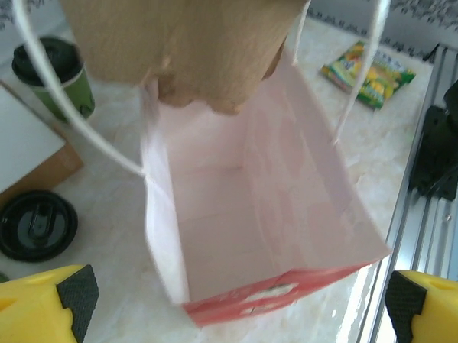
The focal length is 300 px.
For the fingers to line up with the black lid at (38, 221), the hand should shift 0.26 meters left.
The paper bag at (258, 221) lies ahead of the gripper tips, along the gripper axis, by 0.29 meters.
For the fingertips to be even with the black lid at (38, 221), the arm must advance 0.25 meters.
